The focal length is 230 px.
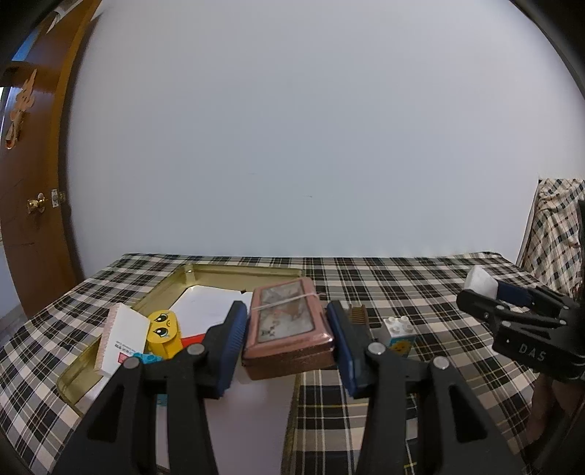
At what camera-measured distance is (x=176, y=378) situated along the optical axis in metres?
0.059

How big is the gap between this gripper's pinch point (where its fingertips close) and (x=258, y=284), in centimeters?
20.5

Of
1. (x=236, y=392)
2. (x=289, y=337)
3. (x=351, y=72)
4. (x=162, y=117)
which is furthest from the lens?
(x=162, y=117)

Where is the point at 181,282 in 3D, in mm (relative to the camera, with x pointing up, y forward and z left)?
(-51, 318, 162)

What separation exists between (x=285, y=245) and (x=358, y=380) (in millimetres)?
436

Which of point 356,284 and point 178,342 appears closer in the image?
point 178,342

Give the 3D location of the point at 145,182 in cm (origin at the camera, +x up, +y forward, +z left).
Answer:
(16.9, 46.2, 35.3)

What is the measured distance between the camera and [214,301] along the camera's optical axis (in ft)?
1.009

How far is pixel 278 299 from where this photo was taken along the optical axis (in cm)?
12.8

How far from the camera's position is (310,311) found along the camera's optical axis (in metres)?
0.107

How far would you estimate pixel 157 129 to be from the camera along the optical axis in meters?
0.418

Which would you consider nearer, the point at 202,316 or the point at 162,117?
the point at 202,316

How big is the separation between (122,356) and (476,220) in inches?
29.59

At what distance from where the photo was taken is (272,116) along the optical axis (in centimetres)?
40.5

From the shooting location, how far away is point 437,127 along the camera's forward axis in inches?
14.89

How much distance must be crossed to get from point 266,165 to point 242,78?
0.216 metres

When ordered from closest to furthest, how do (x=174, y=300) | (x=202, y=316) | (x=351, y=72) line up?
(x=202, y=316)
(x=174, y=300)
(x=351, y=72)

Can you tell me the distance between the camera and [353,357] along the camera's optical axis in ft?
0.238

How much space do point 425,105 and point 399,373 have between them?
564mm

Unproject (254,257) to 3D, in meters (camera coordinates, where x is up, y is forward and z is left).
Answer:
(-0.016, 0.502, 0.071)

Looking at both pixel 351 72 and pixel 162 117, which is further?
pixel 162 117

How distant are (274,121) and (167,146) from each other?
256 millimetres

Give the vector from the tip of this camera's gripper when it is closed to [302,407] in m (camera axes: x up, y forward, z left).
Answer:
(-0.099, 0.026, -0.015)

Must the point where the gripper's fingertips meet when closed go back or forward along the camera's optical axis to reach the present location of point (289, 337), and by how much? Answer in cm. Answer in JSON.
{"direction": "back", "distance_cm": 3.9}

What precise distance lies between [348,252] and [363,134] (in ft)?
0.870

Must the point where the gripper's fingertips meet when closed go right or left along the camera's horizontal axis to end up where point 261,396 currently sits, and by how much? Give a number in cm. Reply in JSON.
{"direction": "left", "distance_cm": 2.1}

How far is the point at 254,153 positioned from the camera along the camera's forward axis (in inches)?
17.07
